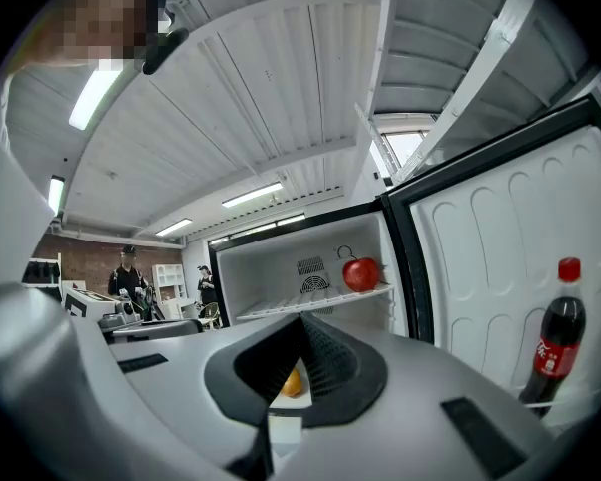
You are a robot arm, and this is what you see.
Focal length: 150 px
Please compare the spot at (302, 200) and the spot at (224, 259) and say which is nearer to the camera. Answer in a sentence. Of the spot at (224, 259) and the spot at (302, 200), the one nearer the lens is the spot at (224, 259).
Please compare the spot at (249, 142) and the apple at (362, 275) and say which is nearer to the camera. Answer in a sentence. Of the apple at (362, 275) and the spot at (249, 142), the one nearer the lens is the apple at (362, 275).
Please compare the spot at (365, 193) and the spot at (249, 134) and say which is nearer to the camera. Answer in a sentence. Of the spot at (249, 134) and the spot at (365, 193), the one nearer the lens is the spot at (249, 134).
Please compare the spot at (336, 190) and the spot at (419, 227) and say which is nearer to the camera. Answer in a sentence. Of the spot at (419, 227) and the spot at (336, 190), the one nearer the lens is the spot at (419, 227).
